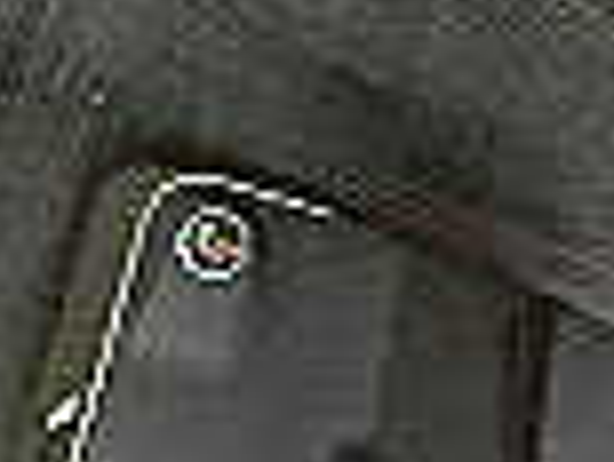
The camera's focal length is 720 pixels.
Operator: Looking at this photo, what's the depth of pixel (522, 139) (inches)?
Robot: 40.7 in
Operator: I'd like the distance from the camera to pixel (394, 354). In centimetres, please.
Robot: 66.0 cm
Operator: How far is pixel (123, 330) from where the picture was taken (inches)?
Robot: 20.9 in
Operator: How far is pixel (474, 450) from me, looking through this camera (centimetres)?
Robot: 66.8 cm
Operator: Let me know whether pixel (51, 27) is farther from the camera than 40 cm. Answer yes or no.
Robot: yes
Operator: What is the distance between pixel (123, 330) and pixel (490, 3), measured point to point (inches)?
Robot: 29.1 in
